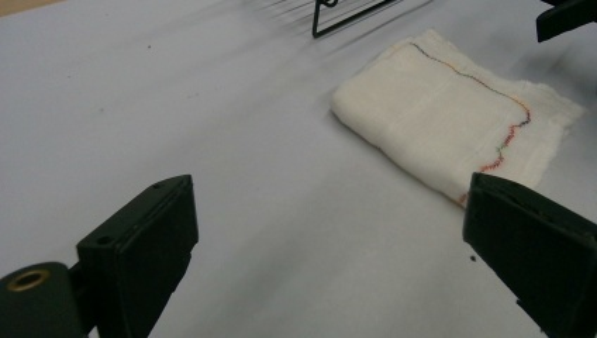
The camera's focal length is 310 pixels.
Prompt: Can you tell how far pixel (185, 186) is from the camera in centimeters?
Response: 8.5 centimeters

Prompt: Give me the range from the camera to pixel (499, 35). Report lengths in centimeters.
Response: 32.2 centimeters

Prompt: Work out how far pixel (73, 123) is from the camera's viewpoint. Report lengths in centimeters.
Response: 19.9 centimeters

Prompt: In this picture, how far from the camera is pixel (26, 231) in centimeters?
Response: 15.6 centimeters

